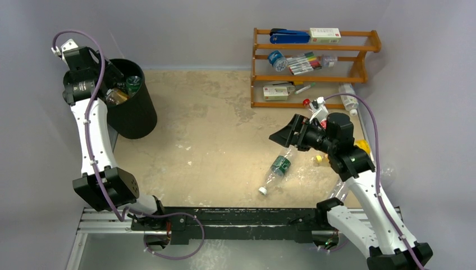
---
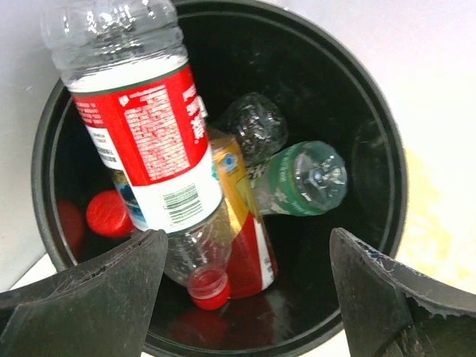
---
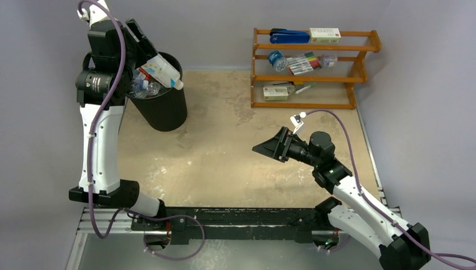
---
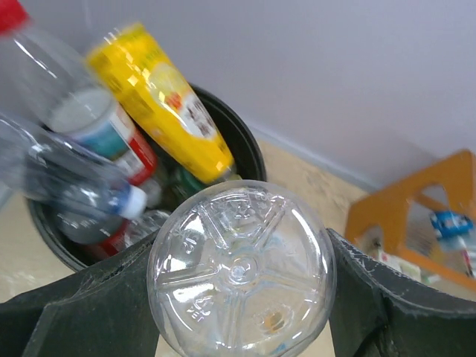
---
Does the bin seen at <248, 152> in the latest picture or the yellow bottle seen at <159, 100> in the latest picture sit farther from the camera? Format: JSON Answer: {"result": "bin"}
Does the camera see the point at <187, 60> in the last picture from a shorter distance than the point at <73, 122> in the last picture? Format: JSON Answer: {"result": false}
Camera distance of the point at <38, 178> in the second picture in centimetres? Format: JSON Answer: {"result_cm": 17.4}
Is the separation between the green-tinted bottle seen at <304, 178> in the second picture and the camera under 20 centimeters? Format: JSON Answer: {"result": false}
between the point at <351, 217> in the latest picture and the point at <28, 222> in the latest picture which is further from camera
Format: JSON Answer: {"result": "point at <351, 217> in the latest picture"}
